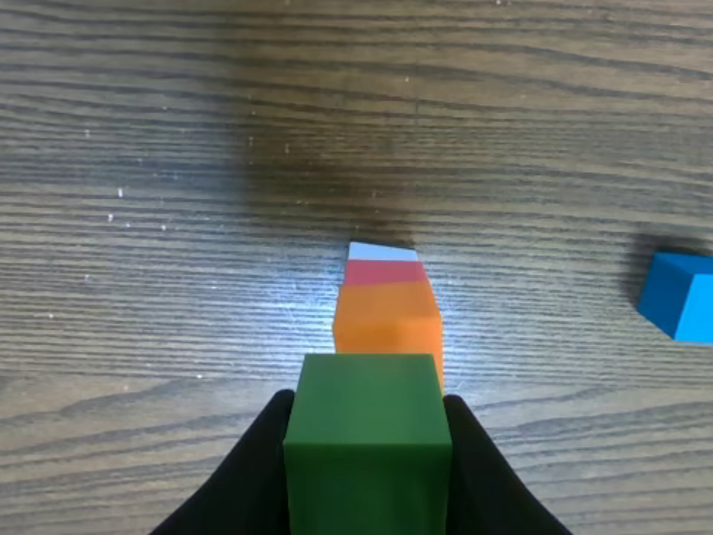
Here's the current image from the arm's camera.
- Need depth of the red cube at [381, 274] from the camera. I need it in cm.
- 14.8 centimetres
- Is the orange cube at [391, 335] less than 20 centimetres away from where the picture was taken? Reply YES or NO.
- YES
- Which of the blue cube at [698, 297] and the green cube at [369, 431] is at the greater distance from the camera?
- the blue cube
